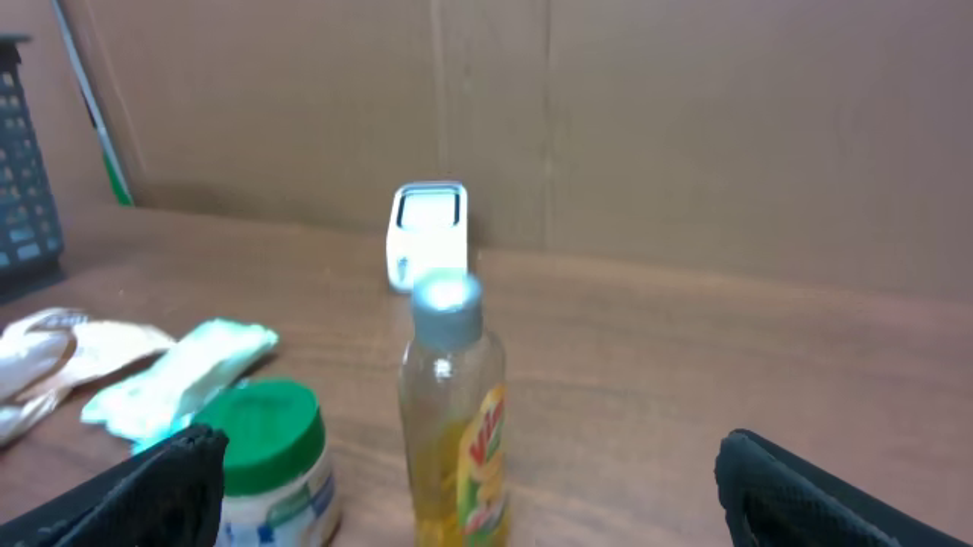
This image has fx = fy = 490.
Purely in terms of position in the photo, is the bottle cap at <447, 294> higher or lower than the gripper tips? higher
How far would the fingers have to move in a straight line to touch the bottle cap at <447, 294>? 0.117 m
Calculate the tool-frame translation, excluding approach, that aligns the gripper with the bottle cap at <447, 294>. left 0.015 m; down 0.024 m
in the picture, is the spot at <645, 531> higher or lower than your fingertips lower
